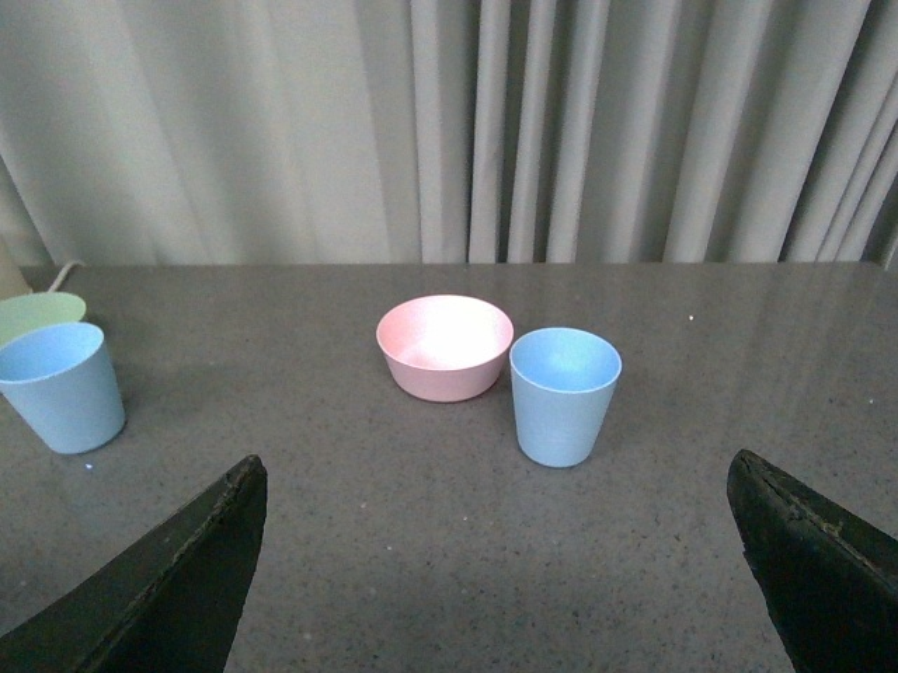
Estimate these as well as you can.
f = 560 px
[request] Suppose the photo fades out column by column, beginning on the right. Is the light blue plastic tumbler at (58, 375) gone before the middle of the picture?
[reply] no
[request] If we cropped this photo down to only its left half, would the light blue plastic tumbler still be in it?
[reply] yes
